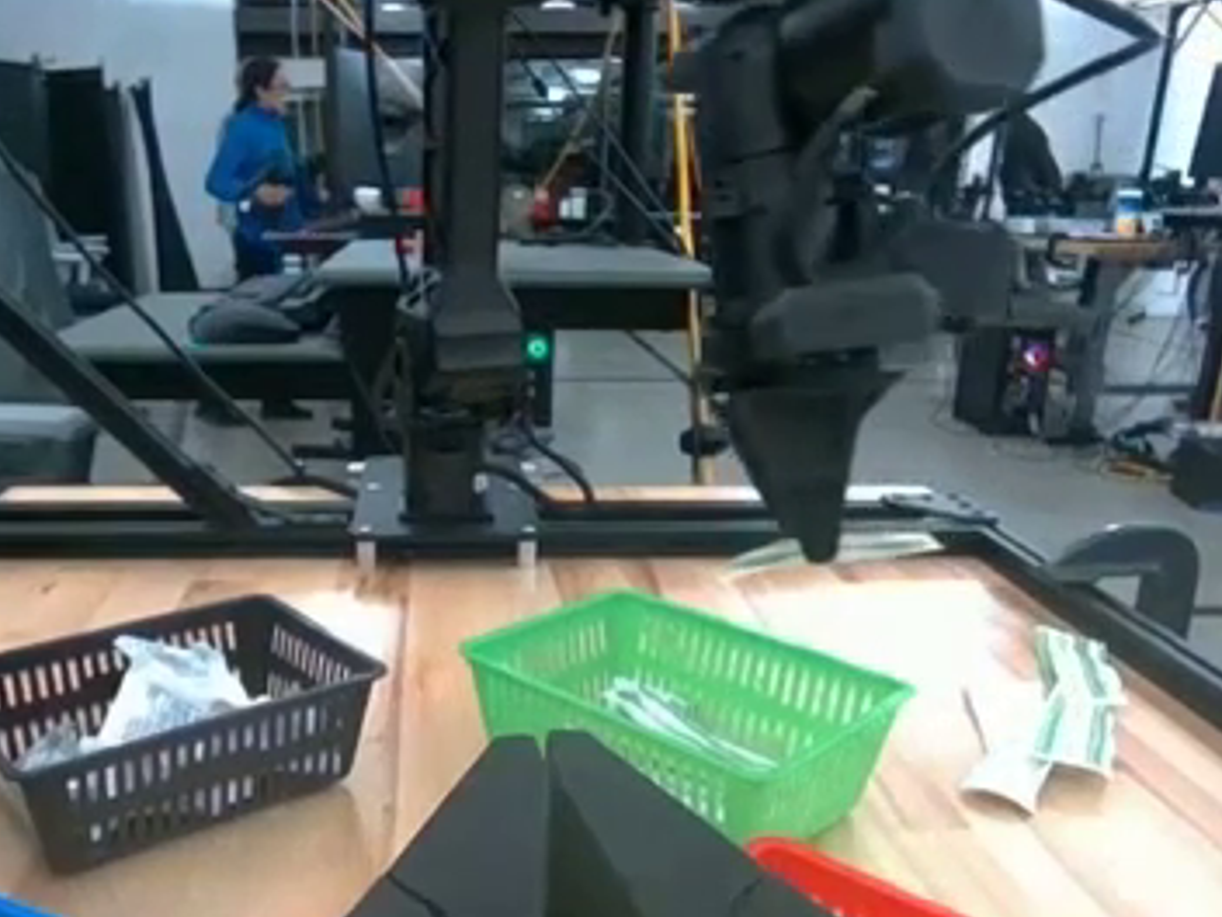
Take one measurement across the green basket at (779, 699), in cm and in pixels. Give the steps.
Physical size ~ 17.0 cm
Edges: (469, 639), (866, 777)
Size in pixels = sqrt((866 - 469)**2 + (777 - 639)**2) = 420 px
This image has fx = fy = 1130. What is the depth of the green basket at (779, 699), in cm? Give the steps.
Distance = focal length * physical size / size in pixels = 1130 * 17.0 / 420 = 45.7 cm
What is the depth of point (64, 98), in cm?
325.3
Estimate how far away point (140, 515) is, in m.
0.809
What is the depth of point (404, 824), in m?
0.455
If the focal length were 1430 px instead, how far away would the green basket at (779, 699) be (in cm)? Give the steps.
Distance = focal length * physical size / size in pixels = 1430 * 17.0 / 420 = 57.9 cm
